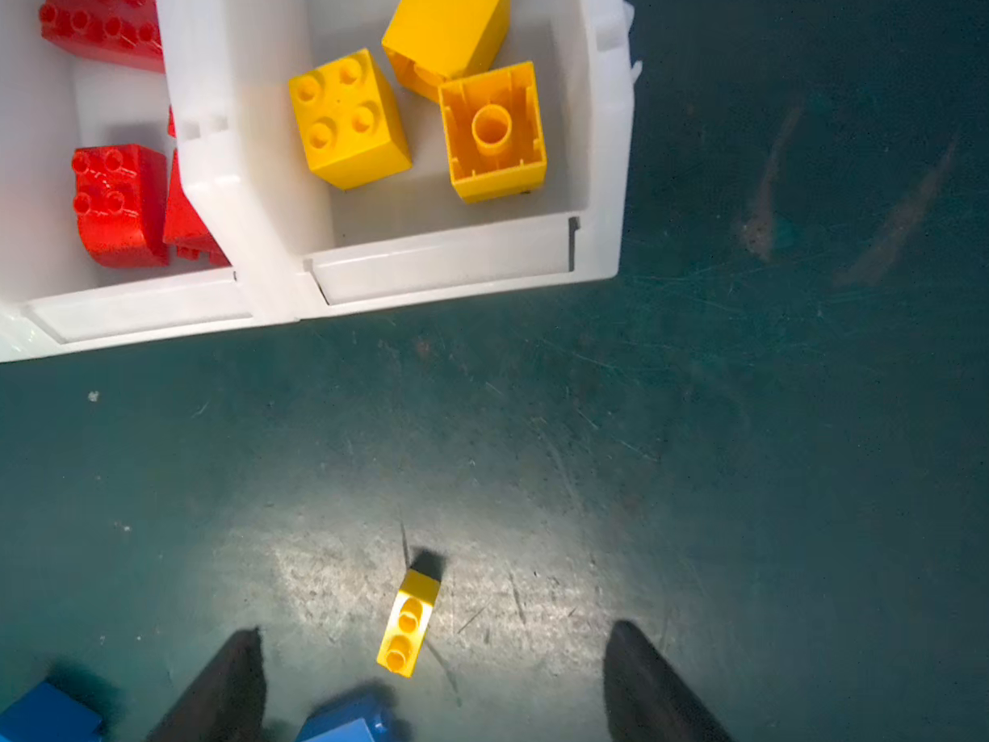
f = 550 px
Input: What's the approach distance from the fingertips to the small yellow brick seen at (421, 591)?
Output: Looks like 10.0 centimetres.
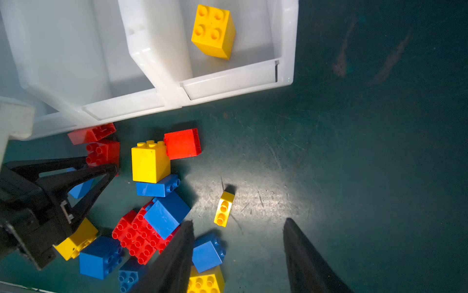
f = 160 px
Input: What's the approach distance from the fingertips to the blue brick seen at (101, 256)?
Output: Looks like 7.2 centimetres.
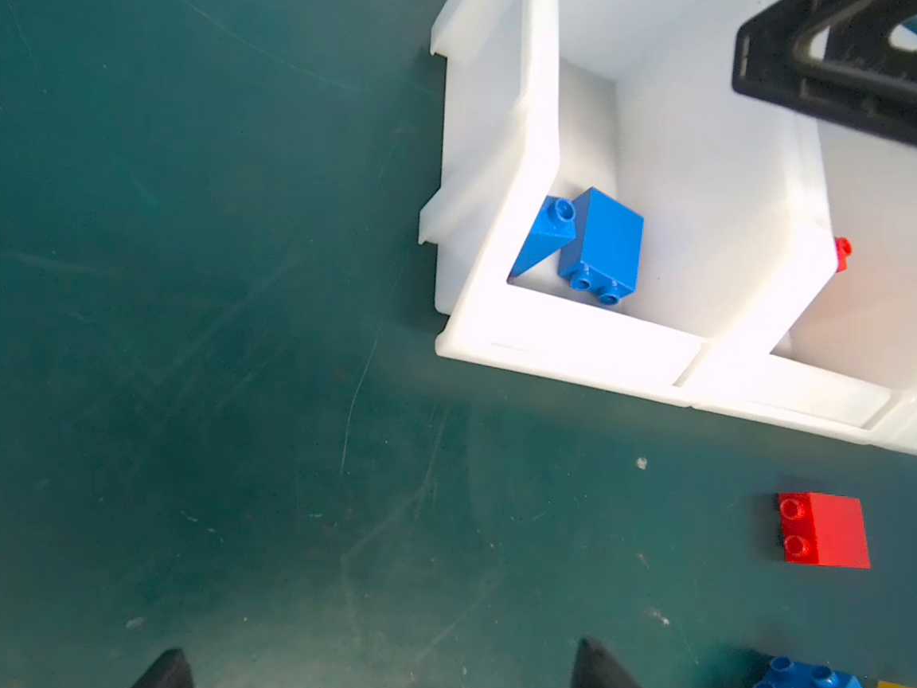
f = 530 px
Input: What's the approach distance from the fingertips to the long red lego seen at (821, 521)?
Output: Looks like 12.8 centimetres.
